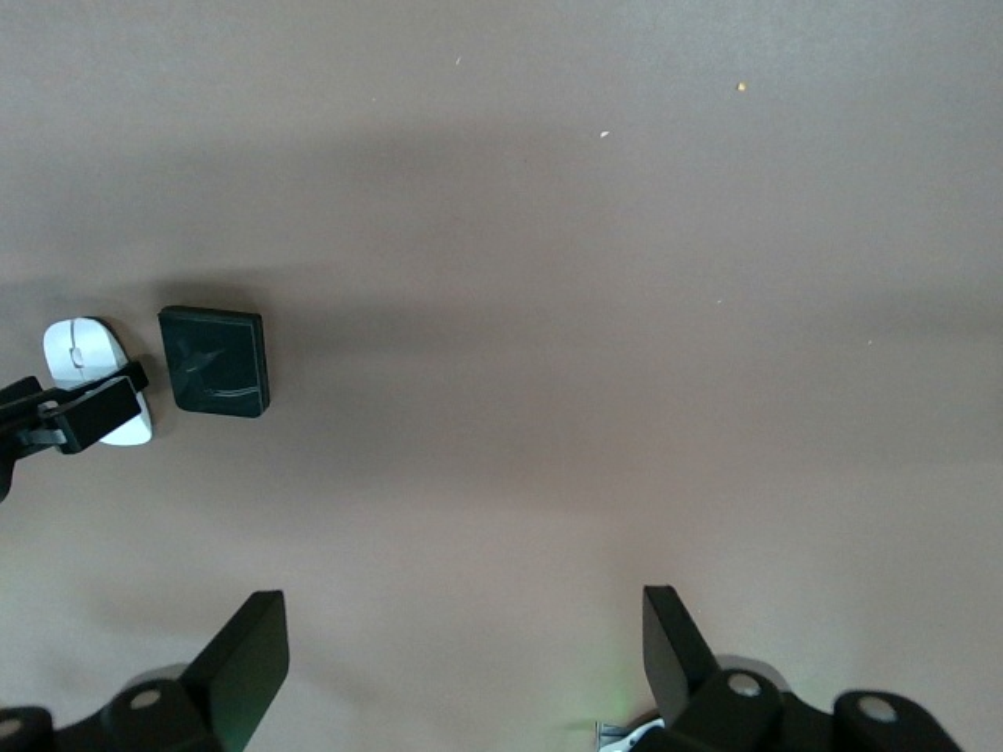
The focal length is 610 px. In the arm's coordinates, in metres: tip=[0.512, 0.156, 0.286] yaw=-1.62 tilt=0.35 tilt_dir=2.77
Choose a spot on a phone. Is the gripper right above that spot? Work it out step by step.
Phone: pixel (213, 362)
Going straight down, the gripper lands at: (532, 283)
Offset right in the image ≈ -0.238 m
Offset up in the image ≈ -0.060 m
Image right, in the arm's axes = (cos(yaw), sin(yaw)) = (cos(-1.62), sin(-1.62)) = (-0.049, -0.999)
Image up, in the arm's axes = (-sin(yaw), cos(yaw)) = (0.999, -0.049)
Move = offset right × image right + offset up × image up = -0.238 × (-0.049, -0.999) + (-0.060) × (0.999, -0.049) = (-0.048, 0.241) m
New position = tip + move = (0.512, 0.156) + (-0.048, 0.241) = (0.464, 0.397) m
Distance to move = √((-0.048)² + 0.241²) = 0.246 m
Lined up (within 0.02 m)? 0.246 ≥ 0.02, so no
